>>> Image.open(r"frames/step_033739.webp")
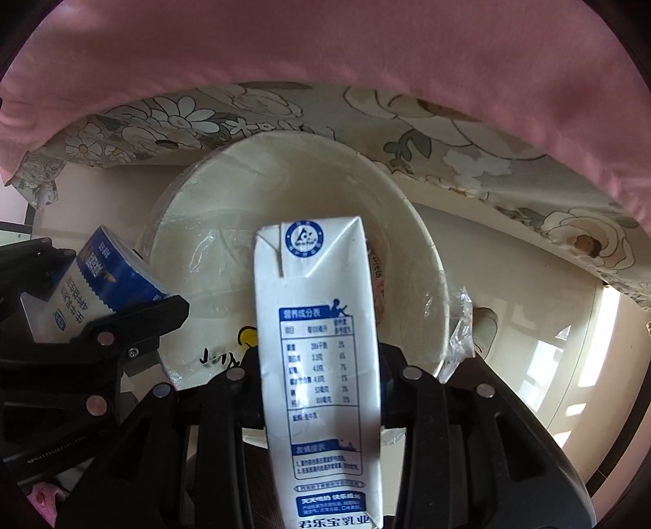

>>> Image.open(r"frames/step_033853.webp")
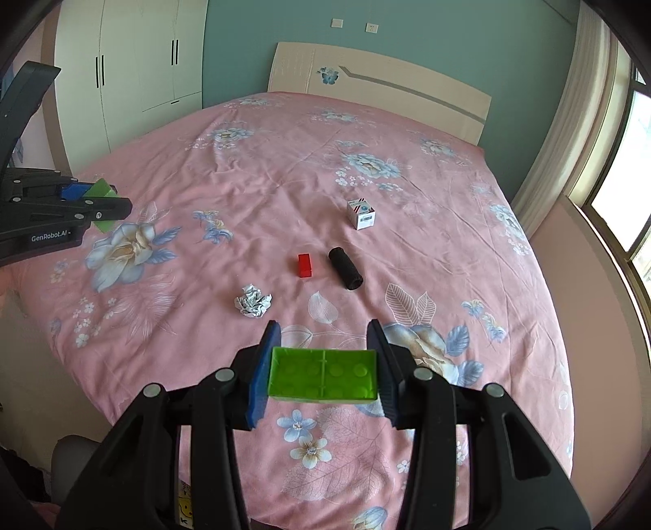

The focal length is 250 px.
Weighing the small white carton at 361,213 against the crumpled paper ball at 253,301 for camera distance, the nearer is the crumpled paper ball.
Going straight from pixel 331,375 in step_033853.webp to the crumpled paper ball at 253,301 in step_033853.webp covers 0.293 metres.
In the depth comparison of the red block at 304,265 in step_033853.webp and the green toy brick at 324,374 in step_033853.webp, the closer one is the green toy brick.
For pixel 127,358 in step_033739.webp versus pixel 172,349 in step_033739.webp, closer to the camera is pixel 127,358 in step_033739.webp.
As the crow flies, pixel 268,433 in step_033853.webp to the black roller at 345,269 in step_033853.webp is 0.302 metres.
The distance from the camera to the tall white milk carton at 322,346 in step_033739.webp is 0.070 metres.
